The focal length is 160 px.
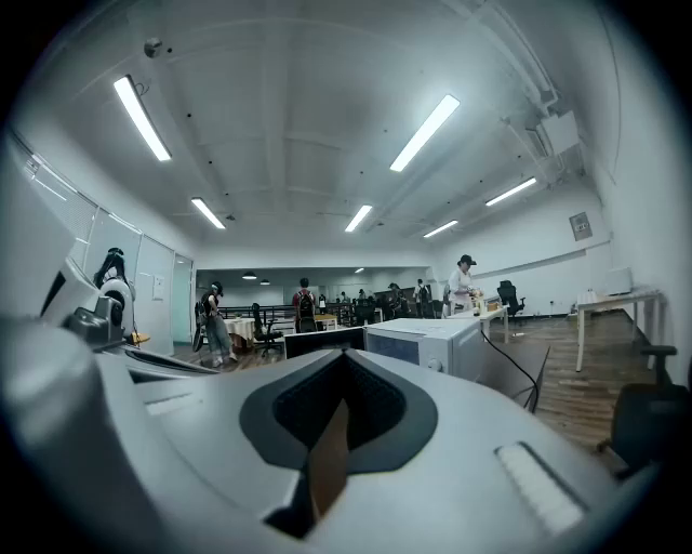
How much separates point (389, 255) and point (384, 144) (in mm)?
3900

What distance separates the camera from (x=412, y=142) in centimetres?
165.9

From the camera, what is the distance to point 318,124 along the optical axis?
2124mm

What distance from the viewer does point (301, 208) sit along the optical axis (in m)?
4.439

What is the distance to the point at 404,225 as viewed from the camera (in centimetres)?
568.2

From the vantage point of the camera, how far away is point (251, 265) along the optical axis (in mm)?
4585

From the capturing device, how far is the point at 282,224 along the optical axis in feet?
16.469

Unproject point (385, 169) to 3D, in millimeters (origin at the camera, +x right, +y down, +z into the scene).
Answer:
(840, -2260, 3204)

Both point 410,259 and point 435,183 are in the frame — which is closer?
point 435,183

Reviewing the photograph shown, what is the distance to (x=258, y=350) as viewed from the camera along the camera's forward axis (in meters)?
3.467

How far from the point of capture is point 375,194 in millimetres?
4048

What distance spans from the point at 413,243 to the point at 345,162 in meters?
4.406

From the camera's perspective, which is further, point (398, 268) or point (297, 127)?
point (398, 268)

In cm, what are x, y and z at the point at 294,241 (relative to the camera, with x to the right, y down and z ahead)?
(-168.0, -97.6, 505.8)

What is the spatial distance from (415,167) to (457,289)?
2.632 m

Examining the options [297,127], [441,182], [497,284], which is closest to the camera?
[297,127]

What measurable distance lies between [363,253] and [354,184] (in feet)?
8.279

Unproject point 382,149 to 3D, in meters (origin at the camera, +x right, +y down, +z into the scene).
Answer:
(0.678, -2.371, 2.707)

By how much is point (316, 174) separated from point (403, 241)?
4235 mm

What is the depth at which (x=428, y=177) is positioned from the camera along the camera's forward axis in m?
3.252

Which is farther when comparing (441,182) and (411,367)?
(441,182)

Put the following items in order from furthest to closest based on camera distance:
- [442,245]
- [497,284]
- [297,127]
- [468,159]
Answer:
[442,245], [497,284], [468,159], [297,127]

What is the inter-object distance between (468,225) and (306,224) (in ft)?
18.252
